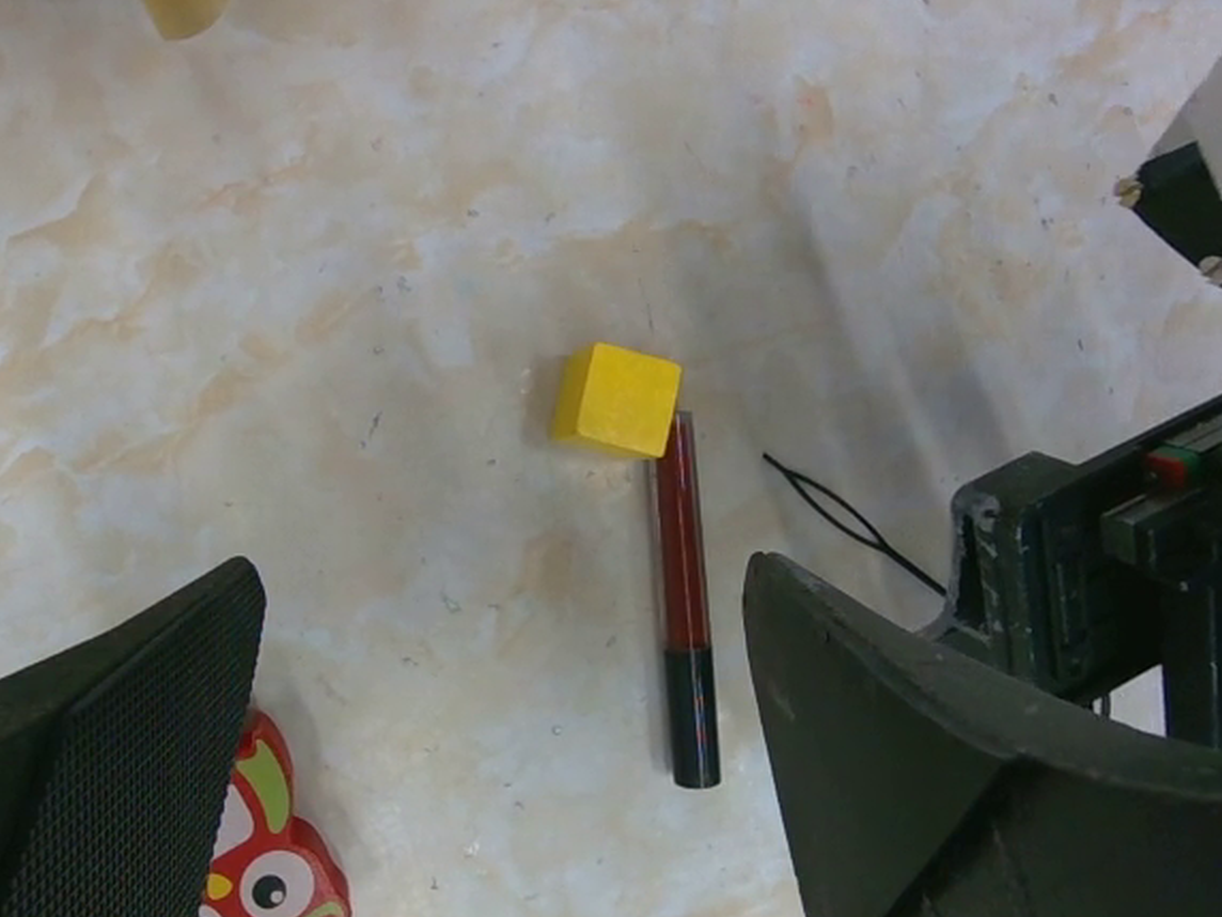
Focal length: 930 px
1. I'm about to grab the yellow cube near (616, 405). How wide is it in inches? Roughly is fine.
1 in.
2. Based on this photo, what's the distance between the red owl toy near (276, 890) and the yellow cube near (616, 405) in inches? Roughly is fine.
6 in.
3. Camera distance of the yellow cube near (616, 405) in inches? Roughly is fine.
9 in.
